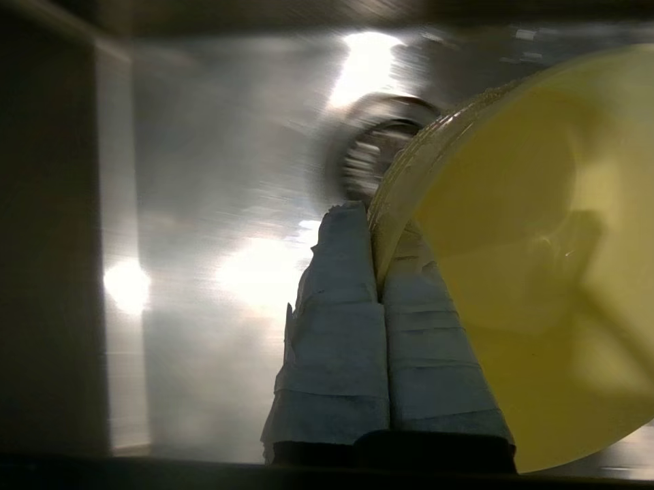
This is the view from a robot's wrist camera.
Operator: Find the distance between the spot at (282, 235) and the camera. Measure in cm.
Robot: 35.6 cm
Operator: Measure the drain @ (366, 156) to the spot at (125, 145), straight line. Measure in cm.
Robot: 19.9 cm
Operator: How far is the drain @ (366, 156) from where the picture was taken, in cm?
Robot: 34.1 cm
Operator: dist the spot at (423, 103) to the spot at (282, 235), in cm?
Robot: 14.9 cm
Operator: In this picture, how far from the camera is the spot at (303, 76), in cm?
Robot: 33.6 cm
